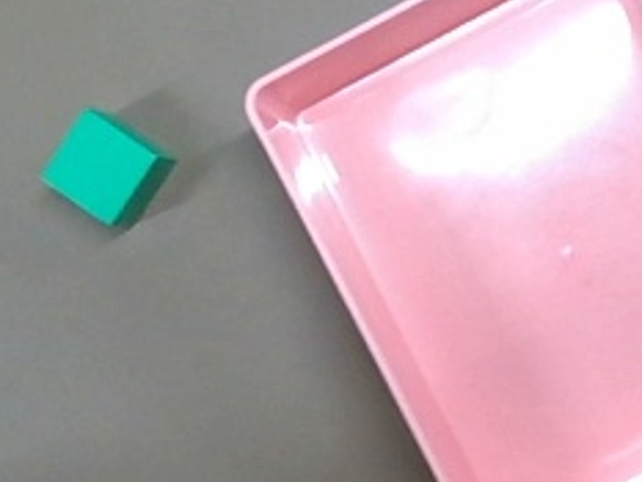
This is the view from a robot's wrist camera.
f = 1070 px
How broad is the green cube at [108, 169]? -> Around 5.6 cm, I'd say.
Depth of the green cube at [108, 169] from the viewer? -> Maybe 60.1 cm.
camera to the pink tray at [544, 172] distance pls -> The depth is 63.5 cm.
